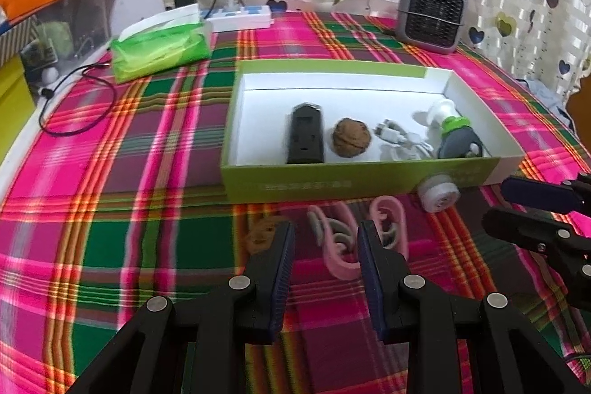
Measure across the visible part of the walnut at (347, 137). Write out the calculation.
Actual span ≈ 3.0 cm
Endpoints: (332, 132), (369, 145)
Apparent span = √((369 − 332)² + (145 − 132)²) = 39 px
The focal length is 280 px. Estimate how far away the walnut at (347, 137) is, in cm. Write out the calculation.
Distance = focal length × actual span / apparent span = 280 × 3.0 / 39 = 21.5 cm
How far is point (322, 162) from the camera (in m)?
0.187
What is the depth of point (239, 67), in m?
0.243
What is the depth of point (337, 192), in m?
0.181
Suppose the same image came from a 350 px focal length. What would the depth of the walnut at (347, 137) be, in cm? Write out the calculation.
Distance = focal length × actual span / apparent span = 350 × 3.0 / 39 = 26.9 cm
